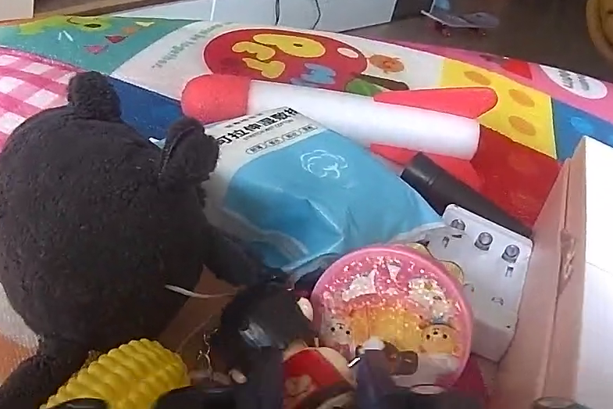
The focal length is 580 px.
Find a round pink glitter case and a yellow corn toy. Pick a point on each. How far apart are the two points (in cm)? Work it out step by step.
Round pink glitter case: pixel (391, 315), depth ≈ 17.8 cm
Yellow corn toy: pixel (126, 382), depth ≈ 14.3 cm
Difference across the image ≈ 7.4 cm
Depth difference = 17.8 − 14.3 = 3.5 cm
Total distance = √(difference across the image² + depth difference²) = √(7.4² + 3.5²) = 8.2 cm
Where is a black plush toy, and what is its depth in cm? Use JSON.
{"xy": [98, 220], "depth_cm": 15.4}
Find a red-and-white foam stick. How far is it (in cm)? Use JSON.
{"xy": [340, 106], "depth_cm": 31.2}
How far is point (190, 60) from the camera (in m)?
0.371
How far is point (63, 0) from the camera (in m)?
1.152
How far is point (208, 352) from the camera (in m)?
0.179
